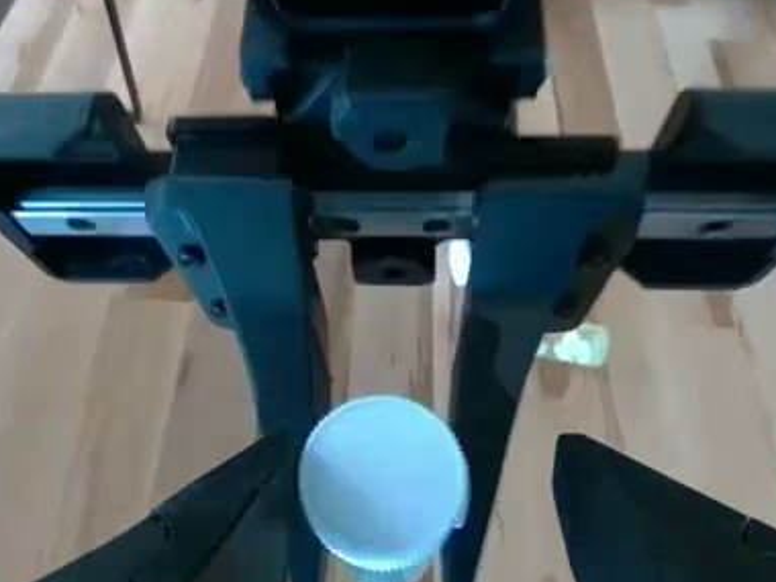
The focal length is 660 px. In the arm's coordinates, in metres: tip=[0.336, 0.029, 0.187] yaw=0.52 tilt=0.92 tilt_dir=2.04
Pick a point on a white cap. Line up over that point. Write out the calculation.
White cap: pixel (382, 474)
Going straight down, the gripper lands at: (439, 465)
Offset right in the picture ≈ -0.010 m
Offset up in the picture ≈ -0.003 m
Picture right, in the arm's axes = (cos(yaw), sin(yaw)) = (cos(0.52), sin(0.52)) = (0.868, 0.497)
Picture up, in the arm's axes = (-sin(yaw), cos(yaw)) = (-0.497, 0.868)
Move = offset right · picture right + offset up · picture up = -0.010 · (0.868, 0.497) + (-0.003) · (-0.497, 0.868) = (-0.007, -0.008) m
Target = tip + move = (0.336, 0.029) + (-0.007, -0.008) = (0.329, 0.021) m
Length of the move = √((-0.007)² + (-0.008)²) = 0.011 m
Lined up to begin with (within 0.02 m)? 0.011 < 0.02, so yes
